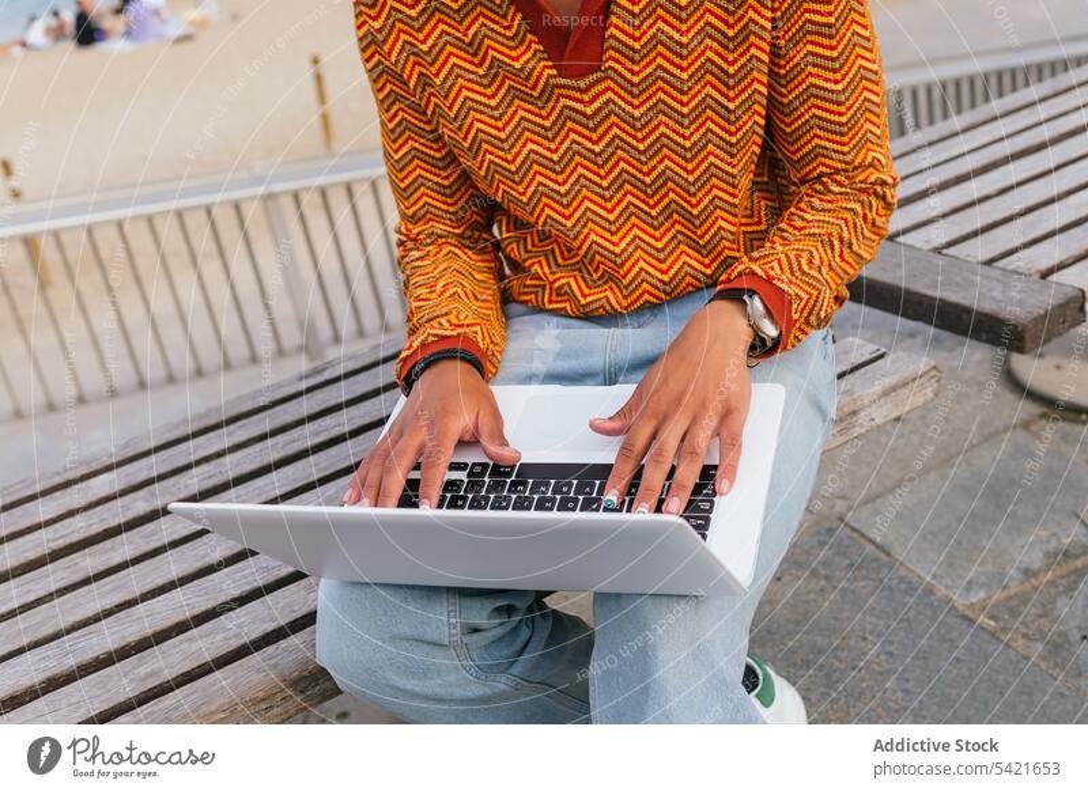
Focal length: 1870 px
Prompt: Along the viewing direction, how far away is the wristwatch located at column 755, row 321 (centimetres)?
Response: I'd estimate 154.5 cm.

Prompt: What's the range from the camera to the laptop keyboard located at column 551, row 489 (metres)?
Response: It's 1.497 m away.

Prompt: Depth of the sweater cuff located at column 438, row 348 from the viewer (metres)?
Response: Its depth is about 1.634 m.

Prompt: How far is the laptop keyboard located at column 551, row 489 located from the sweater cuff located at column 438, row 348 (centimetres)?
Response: My estimate is 20.4 cm.

